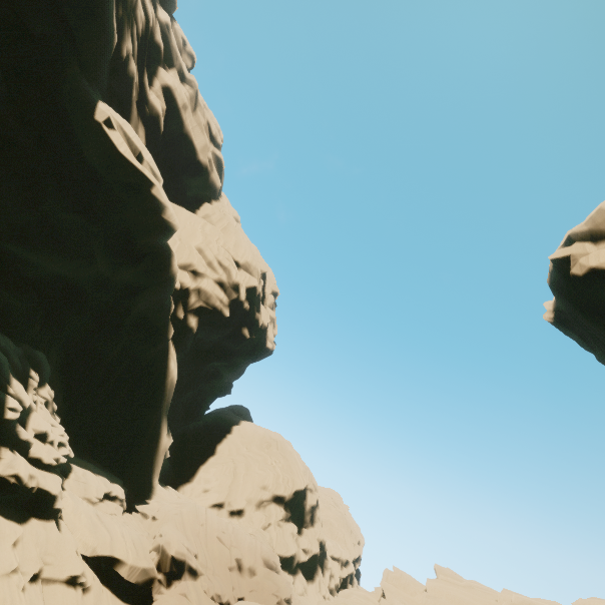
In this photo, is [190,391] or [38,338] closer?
[38,338]

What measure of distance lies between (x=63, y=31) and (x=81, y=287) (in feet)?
43.8

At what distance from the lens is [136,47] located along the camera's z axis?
28.8 m

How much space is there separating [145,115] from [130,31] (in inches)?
297

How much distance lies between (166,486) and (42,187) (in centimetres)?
2264

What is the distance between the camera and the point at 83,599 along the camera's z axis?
1167 centimetres

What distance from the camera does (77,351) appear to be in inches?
781

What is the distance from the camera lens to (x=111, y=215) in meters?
19.2

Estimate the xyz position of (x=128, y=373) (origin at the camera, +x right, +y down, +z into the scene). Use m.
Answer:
(-12.24, 4.94, 22.85)

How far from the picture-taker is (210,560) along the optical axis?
19.0m

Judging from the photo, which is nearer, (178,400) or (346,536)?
(178,400)

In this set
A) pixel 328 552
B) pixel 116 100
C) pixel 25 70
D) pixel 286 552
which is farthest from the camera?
pixel 328 552

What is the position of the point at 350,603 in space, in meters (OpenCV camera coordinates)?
(1.21, 7.72, 8.33)

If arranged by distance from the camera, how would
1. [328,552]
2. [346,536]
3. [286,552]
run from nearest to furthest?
[286,552] < [328,552] < [346,536]

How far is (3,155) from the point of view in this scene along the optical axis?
13.3 m

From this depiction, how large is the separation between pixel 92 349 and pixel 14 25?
53.7ft

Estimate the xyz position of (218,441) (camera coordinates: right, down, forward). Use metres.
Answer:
(-8.98, 14.82, 34.73)

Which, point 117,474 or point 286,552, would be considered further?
point 286,552

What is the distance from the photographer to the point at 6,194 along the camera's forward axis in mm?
14410

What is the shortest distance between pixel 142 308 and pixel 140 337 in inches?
81.7

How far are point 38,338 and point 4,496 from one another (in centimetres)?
831

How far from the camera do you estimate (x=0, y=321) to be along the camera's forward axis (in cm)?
1433

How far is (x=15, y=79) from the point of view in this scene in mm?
14027
